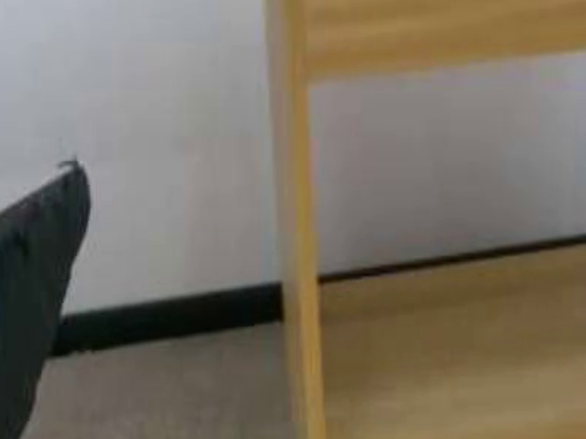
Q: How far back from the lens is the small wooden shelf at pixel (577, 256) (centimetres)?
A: roughly 101.2 centimetres
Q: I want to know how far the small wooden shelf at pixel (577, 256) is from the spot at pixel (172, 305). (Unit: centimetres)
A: roughly 60.9 centimetres
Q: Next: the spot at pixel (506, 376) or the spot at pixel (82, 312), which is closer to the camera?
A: the spot at pixel (506, 376)
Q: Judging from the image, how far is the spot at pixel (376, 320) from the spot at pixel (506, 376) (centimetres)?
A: roughly 18.5 centimetres
